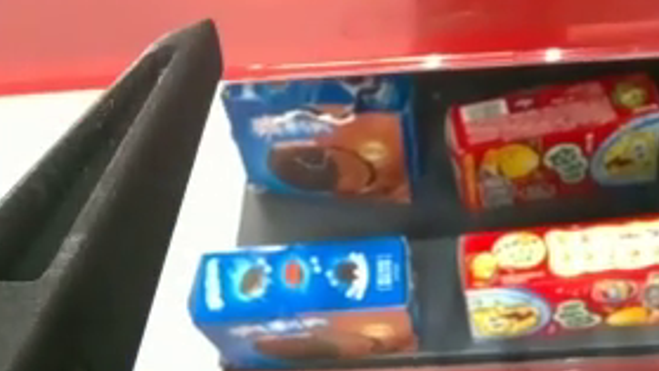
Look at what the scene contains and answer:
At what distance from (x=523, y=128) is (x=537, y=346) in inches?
5.89

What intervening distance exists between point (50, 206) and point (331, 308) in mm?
408

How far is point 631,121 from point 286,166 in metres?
0.26

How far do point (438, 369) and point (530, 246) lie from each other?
116mm

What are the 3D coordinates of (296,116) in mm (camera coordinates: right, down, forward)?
(-23, -51, 574)

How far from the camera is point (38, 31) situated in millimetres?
234

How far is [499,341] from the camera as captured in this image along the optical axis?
21.02 inches

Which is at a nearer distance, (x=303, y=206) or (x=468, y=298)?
(x=468, y=298)

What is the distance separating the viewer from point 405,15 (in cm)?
21.4

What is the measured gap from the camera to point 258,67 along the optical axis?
23.0 cm

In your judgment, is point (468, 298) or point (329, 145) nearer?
point (468, 298)

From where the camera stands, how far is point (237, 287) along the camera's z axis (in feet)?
1.68

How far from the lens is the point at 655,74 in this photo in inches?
21.34

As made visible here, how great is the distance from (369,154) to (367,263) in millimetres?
108

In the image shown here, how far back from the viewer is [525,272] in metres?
0.48

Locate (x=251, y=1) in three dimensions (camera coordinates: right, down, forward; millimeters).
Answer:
(-21, -52, 219)

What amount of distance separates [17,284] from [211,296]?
0.43 meters

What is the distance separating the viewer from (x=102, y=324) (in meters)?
0.09

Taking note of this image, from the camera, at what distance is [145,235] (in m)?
0.10

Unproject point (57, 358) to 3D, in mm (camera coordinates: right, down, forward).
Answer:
(-26, 17, 84)
